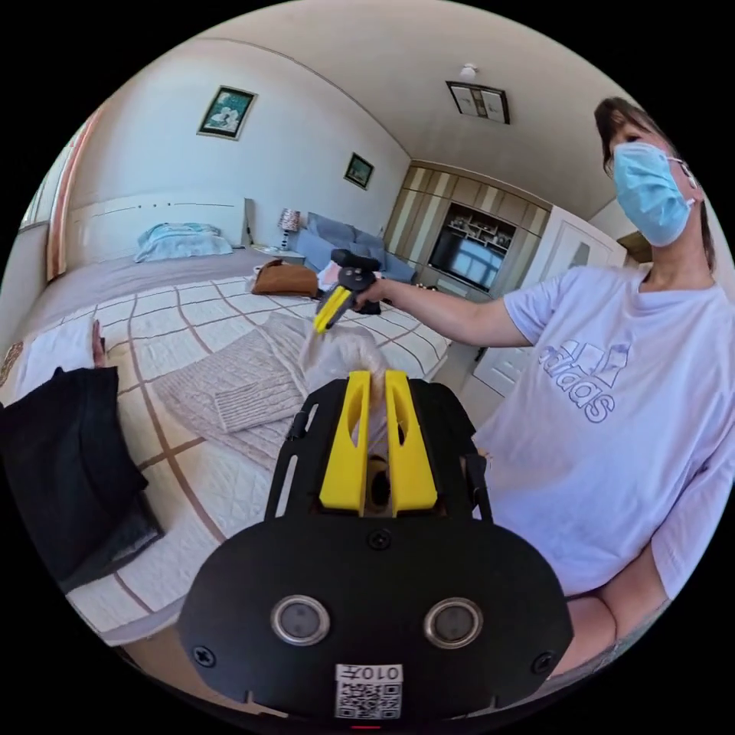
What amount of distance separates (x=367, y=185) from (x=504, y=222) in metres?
2.571

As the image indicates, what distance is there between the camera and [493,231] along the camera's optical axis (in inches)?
124.02

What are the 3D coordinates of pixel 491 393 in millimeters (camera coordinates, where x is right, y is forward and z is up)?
(1475, 2355, -222)

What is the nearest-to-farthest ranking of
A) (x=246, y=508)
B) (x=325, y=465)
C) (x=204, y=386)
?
(x=325, y=465)
(x=246, y=508)
(x=204, y=386)

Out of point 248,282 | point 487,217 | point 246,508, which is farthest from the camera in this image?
point 487,217

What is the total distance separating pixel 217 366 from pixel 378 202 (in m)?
4.385

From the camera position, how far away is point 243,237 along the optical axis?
189.4cm

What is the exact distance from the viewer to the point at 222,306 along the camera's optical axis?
681 mm

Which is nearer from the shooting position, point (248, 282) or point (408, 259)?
point (248, 282)

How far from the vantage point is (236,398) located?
382 millimetres

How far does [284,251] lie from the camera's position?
2333mm

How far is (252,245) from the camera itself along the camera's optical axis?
6.779 feet

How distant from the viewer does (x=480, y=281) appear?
362.0 cm

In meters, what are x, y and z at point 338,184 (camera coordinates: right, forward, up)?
(-0.472, 2.456, 2.867)

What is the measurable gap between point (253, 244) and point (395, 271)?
2607mm

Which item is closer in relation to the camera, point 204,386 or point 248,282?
point 204,386

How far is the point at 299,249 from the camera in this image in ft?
8.068

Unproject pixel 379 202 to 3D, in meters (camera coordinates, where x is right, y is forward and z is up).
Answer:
(0.192, 3.333, 3.291)

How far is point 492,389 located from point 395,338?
2.159 m

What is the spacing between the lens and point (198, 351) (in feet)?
1.473

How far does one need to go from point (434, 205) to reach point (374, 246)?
5.194 ft

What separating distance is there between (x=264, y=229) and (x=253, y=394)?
2.714m

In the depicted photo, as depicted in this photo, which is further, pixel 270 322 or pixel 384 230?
pixel 384 230
